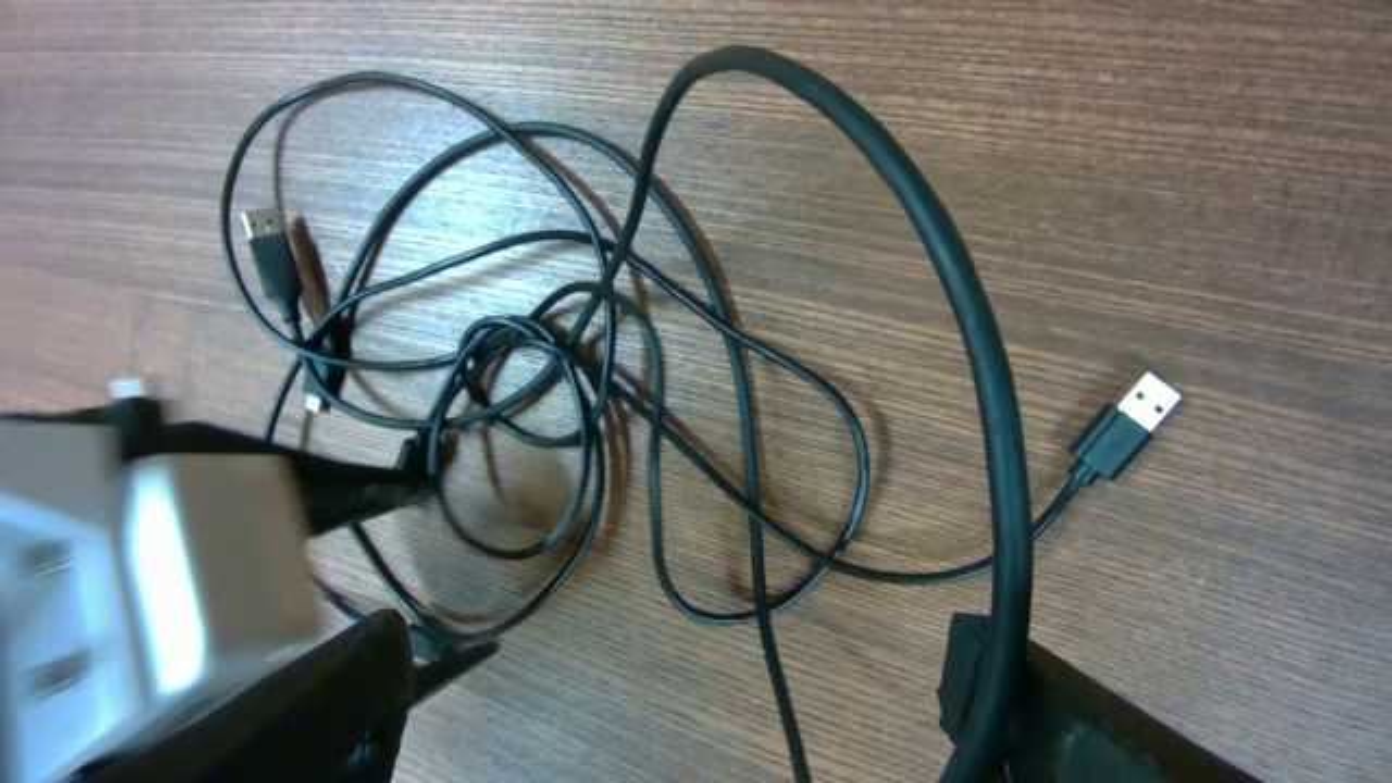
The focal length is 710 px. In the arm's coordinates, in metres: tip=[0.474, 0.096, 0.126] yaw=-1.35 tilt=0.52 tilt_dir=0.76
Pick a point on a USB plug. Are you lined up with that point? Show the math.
USB plug: pixel (1114, 438)
Going straight down, the gripper lands at: (812, 506)
Gap right in the image ≈ 0.082 m
Gap up in the image ≈ 0.024 m
Image right, in the arm's axes = (cos(yaw), sin(yaw)) = (cos(-1.35), sin(-1.35)) = (0.219, -0.976)
Image up, in the arm's axes = (-sin(yaw), cos(yaw)) = (0.976, 0.219)
Move = gap right × image right + gap up × image up = 0.082 × (0.219, -0.976) + 0.024 × (0.976, 0.219) = (0.041, -0.075) m
New position = tip + move = (0.474, 0.096) + (0.041, -0.075) = (0.515, 0.021) m
Distance to move = √(0.041² + (-0.075)²) = 0.085 m
Lined up (within 0.02 m)? 0.085 ≥ 0.02, so no
